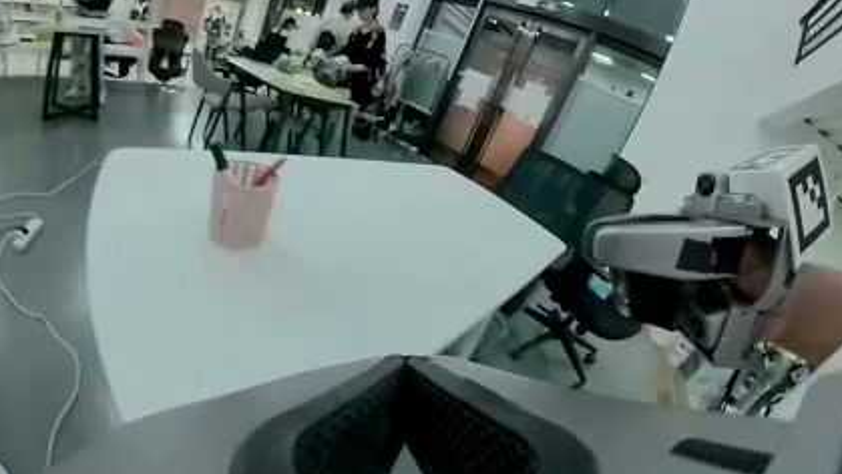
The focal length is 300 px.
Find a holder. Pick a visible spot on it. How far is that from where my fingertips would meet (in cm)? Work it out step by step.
Where the fingertips would meet: at (424, 347), depth: about 11.0 cm
Holder: at (244, 207), depth: about 36.8 cm
Ahead = object depth - fingertip depth = 36.8 - 11.0 = 25.8 cm
Right of the fingertips: about -21.4 cm
Down from the fingertips: about -5.4 cm
Total distance = sqrt(ahead^2 + right^2 + down^2) = sqrt(25.8^2 + (-21.4)^2 + (-5.4)^2) = 34.0 cm
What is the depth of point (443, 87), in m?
4.29
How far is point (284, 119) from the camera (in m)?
1.79
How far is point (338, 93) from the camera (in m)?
2.24
